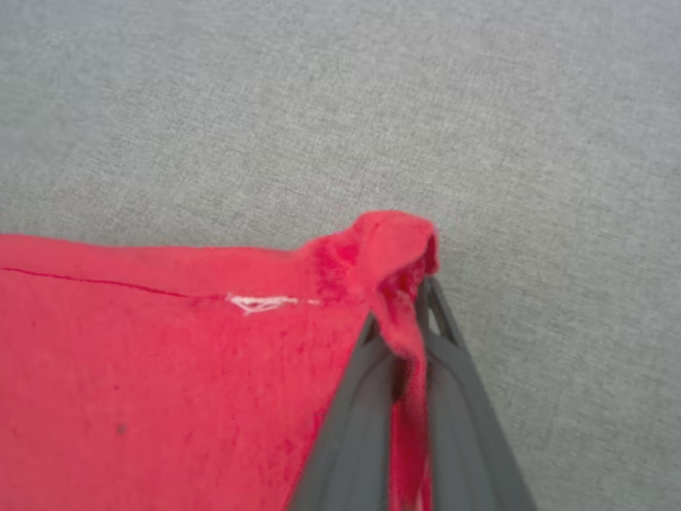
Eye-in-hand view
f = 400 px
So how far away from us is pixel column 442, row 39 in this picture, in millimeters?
Roughly 196 millimeters from the viewpoint.

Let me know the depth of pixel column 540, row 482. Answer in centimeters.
I'd say 13.4 centimeters.

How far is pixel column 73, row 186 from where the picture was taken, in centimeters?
It's 20.9 centimeters away.

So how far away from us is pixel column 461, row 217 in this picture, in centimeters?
16.5 centimeters or so.

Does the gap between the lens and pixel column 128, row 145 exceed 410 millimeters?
nope

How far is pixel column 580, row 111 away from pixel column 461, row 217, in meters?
The distance is about 0.080 meters.

